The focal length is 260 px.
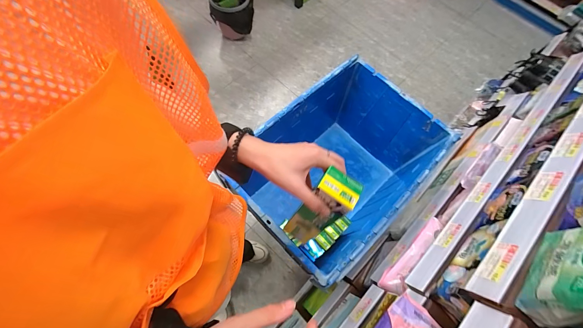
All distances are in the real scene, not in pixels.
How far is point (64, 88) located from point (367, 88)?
0.838 metres

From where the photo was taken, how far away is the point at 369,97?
0.897 m

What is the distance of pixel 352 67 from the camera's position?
848 millimetres

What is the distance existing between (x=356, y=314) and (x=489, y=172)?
0.444m

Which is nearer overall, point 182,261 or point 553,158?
point 182,261

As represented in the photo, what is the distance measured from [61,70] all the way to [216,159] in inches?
7.89

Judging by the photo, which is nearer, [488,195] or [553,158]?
[553,158]

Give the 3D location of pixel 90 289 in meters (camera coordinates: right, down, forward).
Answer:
(-0.147, 0.092, 0.192)

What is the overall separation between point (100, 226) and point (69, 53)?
0.117m

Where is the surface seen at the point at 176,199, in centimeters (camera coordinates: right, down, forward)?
(-10.9, 3.4, 24.8)

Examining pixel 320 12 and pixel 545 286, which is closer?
pixel 545 286

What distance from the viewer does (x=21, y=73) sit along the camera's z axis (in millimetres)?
143

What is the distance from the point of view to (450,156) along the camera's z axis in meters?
1.078

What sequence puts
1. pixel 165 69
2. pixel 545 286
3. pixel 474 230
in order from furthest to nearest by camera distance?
pixel 474 230 → pixel 545 286 → pixel 165 69

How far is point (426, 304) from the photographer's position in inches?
17.68

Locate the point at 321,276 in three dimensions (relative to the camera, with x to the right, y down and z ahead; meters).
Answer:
(0.069, 0.255, 0.595)

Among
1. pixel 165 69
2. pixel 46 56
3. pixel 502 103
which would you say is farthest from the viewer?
pixel 502 103

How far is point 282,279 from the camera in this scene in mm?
1264

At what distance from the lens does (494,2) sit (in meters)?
2.085

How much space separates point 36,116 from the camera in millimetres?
151

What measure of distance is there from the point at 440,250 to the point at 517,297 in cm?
20.4

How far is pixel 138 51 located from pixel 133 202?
0.397 feet

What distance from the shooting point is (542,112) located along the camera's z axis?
644mm
